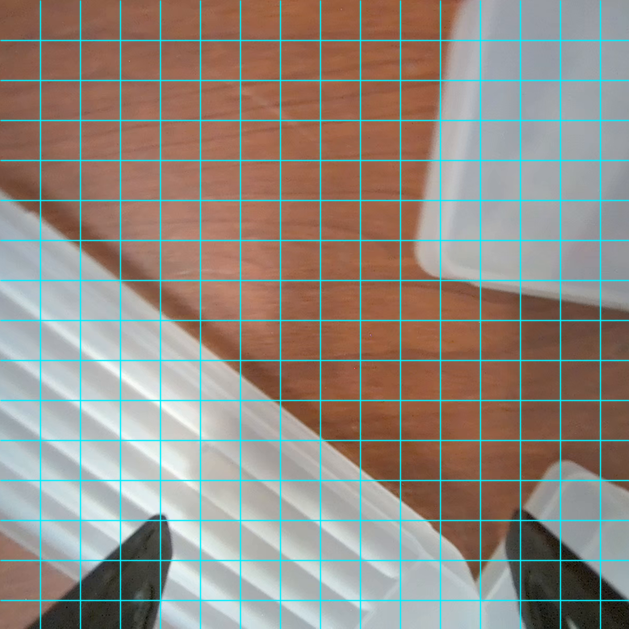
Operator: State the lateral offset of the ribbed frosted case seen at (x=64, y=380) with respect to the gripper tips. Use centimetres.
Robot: 8.9 centimeters to the left
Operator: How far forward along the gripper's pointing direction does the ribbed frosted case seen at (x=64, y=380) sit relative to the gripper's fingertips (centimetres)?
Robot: 3.1 centimeters
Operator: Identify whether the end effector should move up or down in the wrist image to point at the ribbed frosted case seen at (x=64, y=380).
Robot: up
